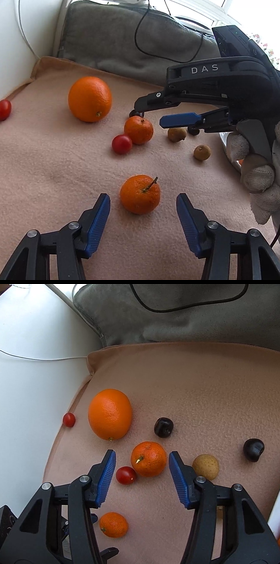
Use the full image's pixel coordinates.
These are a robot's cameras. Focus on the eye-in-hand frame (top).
**Question:** the stemmed mandarin seen at <140, 194> broader than 2 cm
(Y/N)
**Answer:** Y

**Question:** What's the spatial distance between the stemmed mandarin seen at <140, 194> and the fuzzy pink blanket seen at <25, 178>?
**Answer:** 11.7 cm

**Question:** Find the depth of the fuzzy pink blanket seen at <25, 178>.
**Answer:** 11.4 cm

